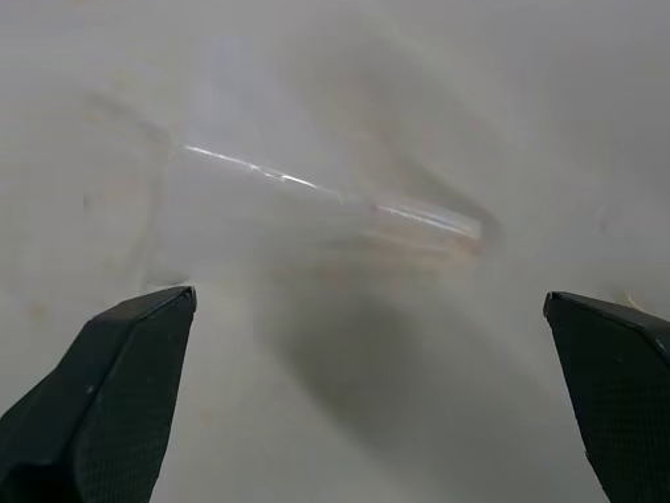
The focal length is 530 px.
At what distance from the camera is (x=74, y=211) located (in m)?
0.15

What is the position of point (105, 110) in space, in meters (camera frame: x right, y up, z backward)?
(-0.070, 0.043, -0.160)

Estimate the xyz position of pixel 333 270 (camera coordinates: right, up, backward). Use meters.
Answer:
(0.000, -0.005, -0.136)

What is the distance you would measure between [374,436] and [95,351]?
0.07m

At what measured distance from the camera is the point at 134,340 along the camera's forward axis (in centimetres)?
7.1

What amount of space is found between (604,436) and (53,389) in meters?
0.08

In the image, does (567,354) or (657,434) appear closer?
(657,434)

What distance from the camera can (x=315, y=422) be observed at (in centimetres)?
11.6

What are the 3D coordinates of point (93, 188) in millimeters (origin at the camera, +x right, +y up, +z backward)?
(-69, 18, -149)

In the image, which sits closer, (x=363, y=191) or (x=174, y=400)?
(x=174, y=400)

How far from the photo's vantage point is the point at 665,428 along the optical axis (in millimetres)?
66

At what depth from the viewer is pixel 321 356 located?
126 millimetres

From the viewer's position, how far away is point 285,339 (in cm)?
12.7

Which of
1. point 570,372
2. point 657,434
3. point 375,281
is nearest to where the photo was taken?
point 657,434

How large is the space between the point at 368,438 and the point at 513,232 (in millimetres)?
67

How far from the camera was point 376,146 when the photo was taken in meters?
0.15

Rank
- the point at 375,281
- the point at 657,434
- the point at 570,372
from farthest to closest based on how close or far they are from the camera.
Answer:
the point at 375,281 > the point at 570,372 > the point at 657,434

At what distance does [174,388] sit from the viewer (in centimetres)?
8.9

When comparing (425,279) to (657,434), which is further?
(425,279)

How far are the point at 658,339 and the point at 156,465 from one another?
0.07 m

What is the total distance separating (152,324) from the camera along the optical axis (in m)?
0.08

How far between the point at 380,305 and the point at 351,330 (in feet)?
0.03

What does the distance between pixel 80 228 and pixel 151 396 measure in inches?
3.35
